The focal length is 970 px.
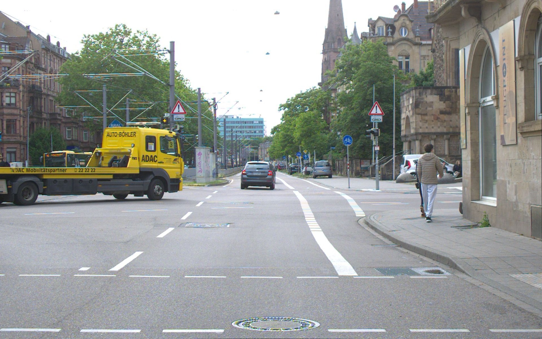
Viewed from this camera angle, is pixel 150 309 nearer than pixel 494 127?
Yes

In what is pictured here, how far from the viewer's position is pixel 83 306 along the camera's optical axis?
9641mm

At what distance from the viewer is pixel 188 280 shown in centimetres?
1193

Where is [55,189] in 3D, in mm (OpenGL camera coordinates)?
(-6957, -764, -31457)

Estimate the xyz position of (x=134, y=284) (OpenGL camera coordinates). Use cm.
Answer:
(-160, -139, -1145)

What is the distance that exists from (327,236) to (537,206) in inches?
199

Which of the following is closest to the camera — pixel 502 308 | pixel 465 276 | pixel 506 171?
pixel 502 308

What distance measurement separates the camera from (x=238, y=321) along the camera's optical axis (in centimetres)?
881

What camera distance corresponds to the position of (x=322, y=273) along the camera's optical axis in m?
12.8

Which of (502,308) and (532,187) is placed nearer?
(502,308)

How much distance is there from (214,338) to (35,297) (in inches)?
121

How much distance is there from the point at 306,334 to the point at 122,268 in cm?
543

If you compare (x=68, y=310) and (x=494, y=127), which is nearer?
(x=68, y=310)

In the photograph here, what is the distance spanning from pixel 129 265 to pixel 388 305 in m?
4.96

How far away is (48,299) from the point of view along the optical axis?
32.9 ft

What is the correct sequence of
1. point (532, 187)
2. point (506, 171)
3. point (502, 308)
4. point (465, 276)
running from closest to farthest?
point (502, 308)
point (465, 276)
point (532, 187)
point (506, 171)

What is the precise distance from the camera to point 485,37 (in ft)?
66.2

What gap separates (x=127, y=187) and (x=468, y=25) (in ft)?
51.1

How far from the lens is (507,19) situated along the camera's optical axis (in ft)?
60.0

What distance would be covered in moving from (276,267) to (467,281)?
2845 millimetres

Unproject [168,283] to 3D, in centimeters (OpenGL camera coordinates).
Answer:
(-120, -140, -1158)

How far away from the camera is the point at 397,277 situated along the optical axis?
12489 millimetres

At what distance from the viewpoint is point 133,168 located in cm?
3370
